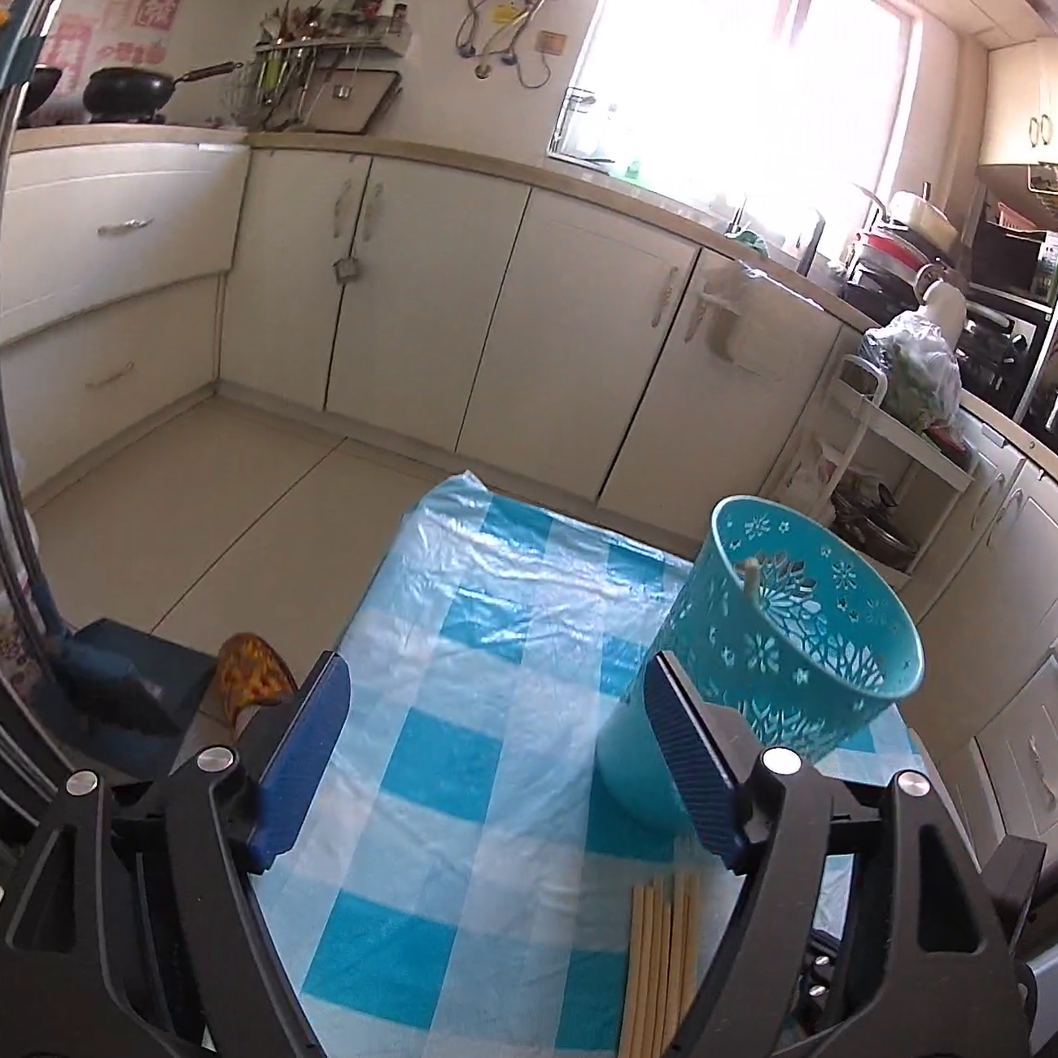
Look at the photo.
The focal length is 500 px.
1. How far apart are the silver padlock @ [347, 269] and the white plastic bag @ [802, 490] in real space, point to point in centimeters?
111.3 centimetres.
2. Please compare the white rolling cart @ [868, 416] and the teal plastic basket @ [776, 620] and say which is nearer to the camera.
The teal plastic basket.
